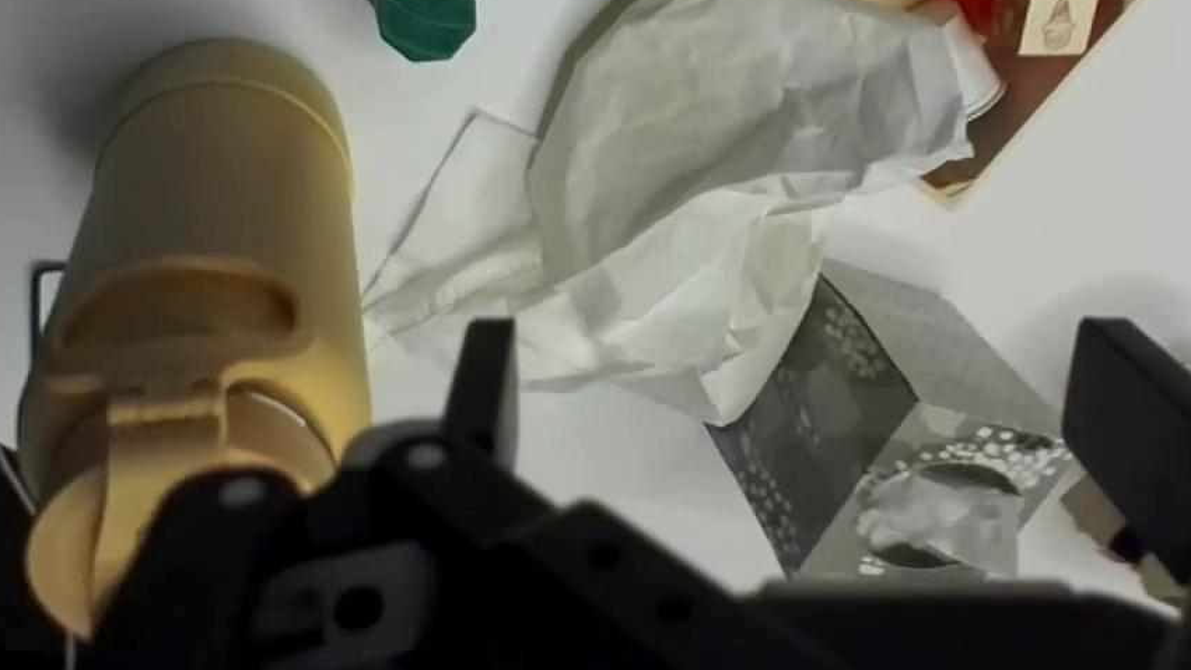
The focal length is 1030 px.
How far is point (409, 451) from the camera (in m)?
0.115
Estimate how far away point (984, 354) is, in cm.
53.4
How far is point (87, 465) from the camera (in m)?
0.223
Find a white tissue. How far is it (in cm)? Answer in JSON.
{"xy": [759, 101], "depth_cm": 42.5}
